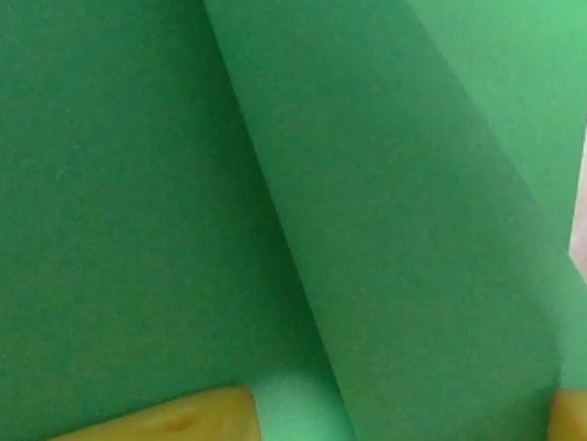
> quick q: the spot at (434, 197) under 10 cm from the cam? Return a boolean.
True
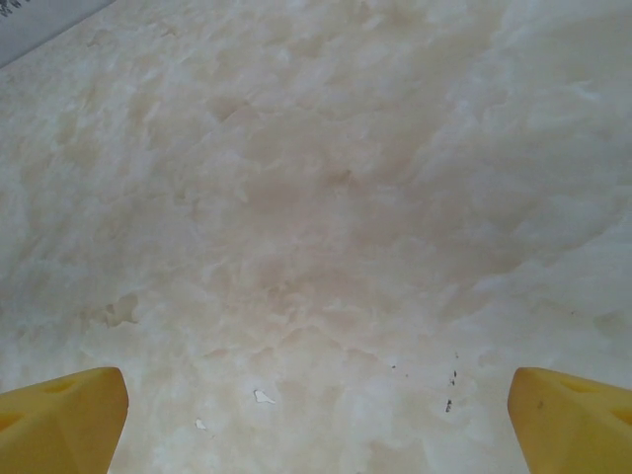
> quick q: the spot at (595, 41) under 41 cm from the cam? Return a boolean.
True
